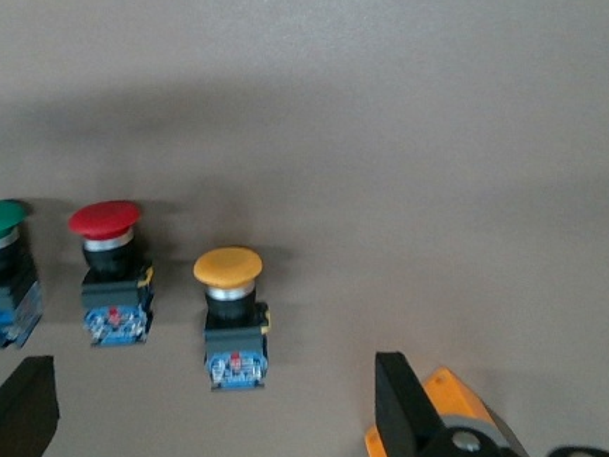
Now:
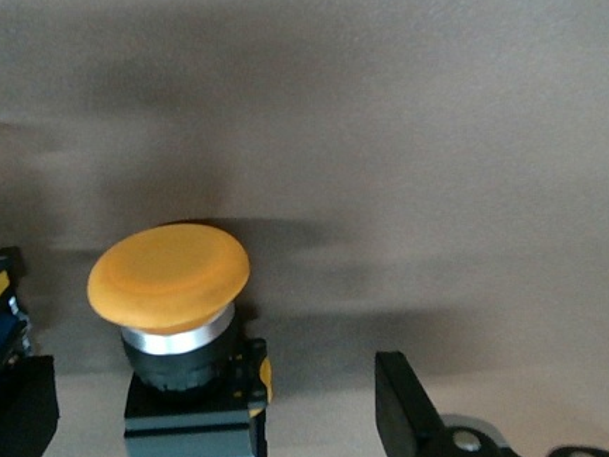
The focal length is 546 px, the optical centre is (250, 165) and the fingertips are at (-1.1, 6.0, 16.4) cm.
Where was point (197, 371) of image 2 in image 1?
[238, 310]
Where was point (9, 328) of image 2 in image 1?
[149, 294]
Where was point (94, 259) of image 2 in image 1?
[191, 262]
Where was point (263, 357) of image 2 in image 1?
[266, 309]
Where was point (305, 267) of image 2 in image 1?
[286, 269]
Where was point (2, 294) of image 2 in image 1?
[151, 277]
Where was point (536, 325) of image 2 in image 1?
[396, 299]
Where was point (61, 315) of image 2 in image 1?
[170, 290]
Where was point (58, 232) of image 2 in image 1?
[172, 251]
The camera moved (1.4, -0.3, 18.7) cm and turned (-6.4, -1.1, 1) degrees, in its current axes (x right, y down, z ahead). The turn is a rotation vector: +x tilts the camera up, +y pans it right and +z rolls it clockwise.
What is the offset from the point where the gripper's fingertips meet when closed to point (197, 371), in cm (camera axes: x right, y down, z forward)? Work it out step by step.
Same point in image 1: (238, 310)
Lens distortion: small
Without the rotation = (238, 310) rotated by (6.4, 1.1, -1) degrees = (251, 246)
Shift in y = 246 - 371 = -125 px
Pixels from centre = 246 - 165 = 81 px
Depth = (focal length * move down - pixels from centre * move ahead) / shift = (546 * (-0.3) - 81 * 18.7) / (-125) = (-163.8 - 1514.7) / (-125) = -1678.5 / (-125) = 13.4 cm
Right of the camera = (x - centre x) * depth / focal length = (197 - 250) * 13.4 / 546 = -1.3 cm
Down from the camera = (y - centre y) * depth / focal length = (371 - 165) * 13.4 / 546 = 5.1 cm
From the fingertips = (right, down, depth) - fingertips = (-1.3, 5.1, 13.4) - (-1.1, 6.0, 16.4) = (-0.2, -0.9, -3.0) cm
Between the fingers? maybe
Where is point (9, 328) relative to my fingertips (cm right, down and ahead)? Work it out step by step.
Same point in image 1: (149, 294)
Lens distortion: small
Without the rotation = (149, 294) rotated by (6.4, 1.1, -1) degrees = (163, 232)
Shift in x = 163 - 9 = 154 px
Pixels from centre = 163 - 250 = -87 px
Depth = (focal length * move right - pixels from centre * move ahead) / shift = (546 * 1.4 - (-87) * 18.7) / 154 = (764.4 - (-1626.9)) / 154 = 2391.3 / 154 = 15.5 cm
Right of the camera = (x - centre x) * depth / focal length = (9 - 250) * 15.5 / 546 = -6.8 cm
Down from the camera = (y - centre y) * depth / focal length = (328 - 165) * 15.5 / 546 = 4.6 cm
From the fingertips = (right, down, depth) - fingertips = (-6.8, 4.6, 15.5) - (-1.1, 6.0, 16.4) = (-5.7, -1.4, -0.9) cm
Between the fingers? no
